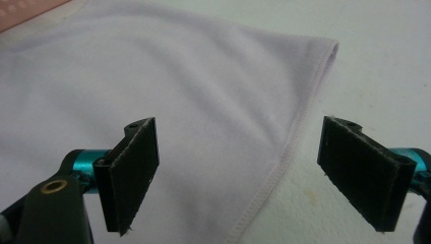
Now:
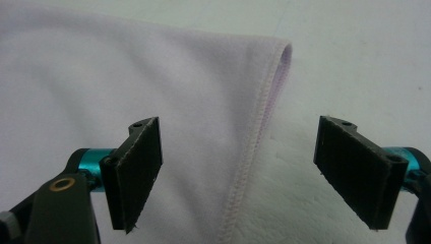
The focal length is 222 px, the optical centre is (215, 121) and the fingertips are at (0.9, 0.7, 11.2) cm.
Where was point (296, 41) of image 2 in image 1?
[342, 41]
